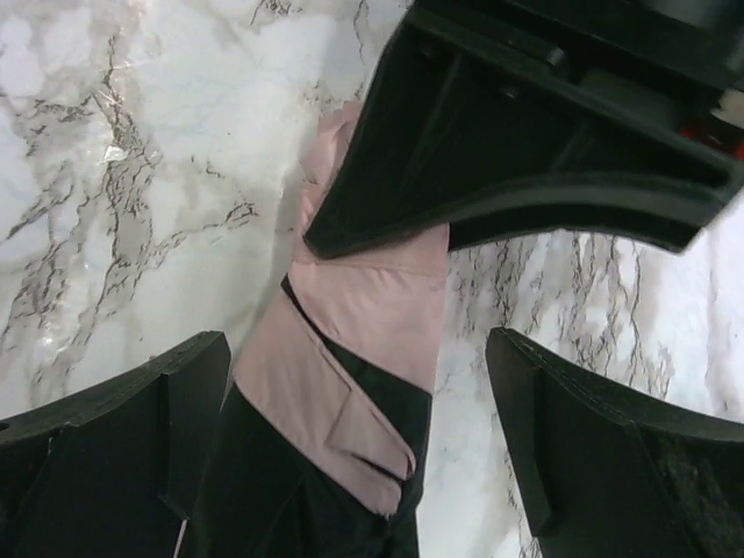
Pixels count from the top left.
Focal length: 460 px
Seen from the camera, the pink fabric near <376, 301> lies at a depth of 160 millimetres.
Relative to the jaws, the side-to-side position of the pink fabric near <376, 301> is 6 millimetres right.
